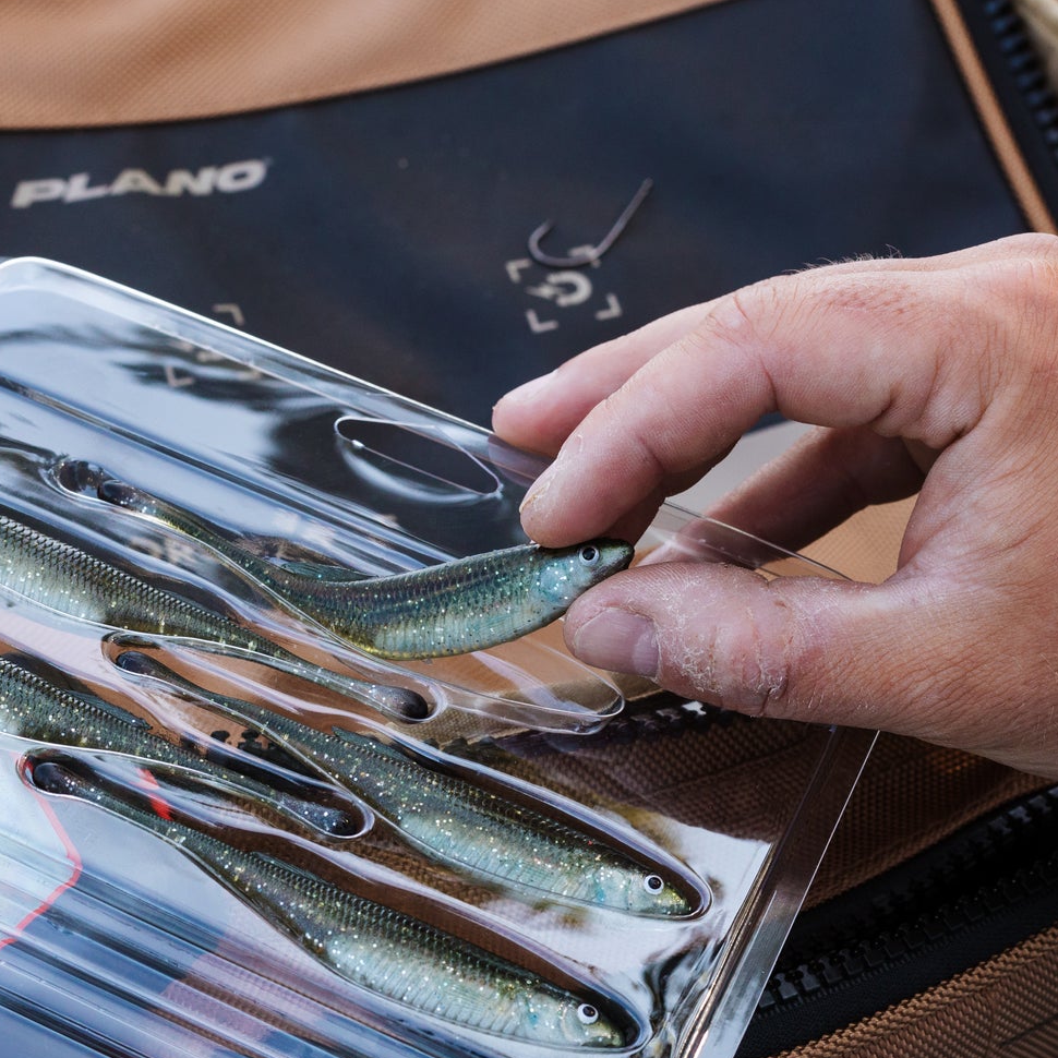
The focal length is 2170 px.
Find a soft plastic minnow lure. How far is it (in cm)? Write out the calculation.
Pixel: (371, 935)
Endpoints: (27, 772), (617, 1048)
Span in the image = sqrt((617 - 27)**2 + (1048 - 772)**2) = 651 px
Actual span ~ 11.0 cm
Depth = focal length * actual span / span in the image = 2170 * 11.0 / 651 = 36.7 cm
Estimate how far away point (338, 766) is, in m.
0.386
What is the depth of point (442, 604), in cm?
38.1
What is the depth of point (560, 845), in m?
0.377
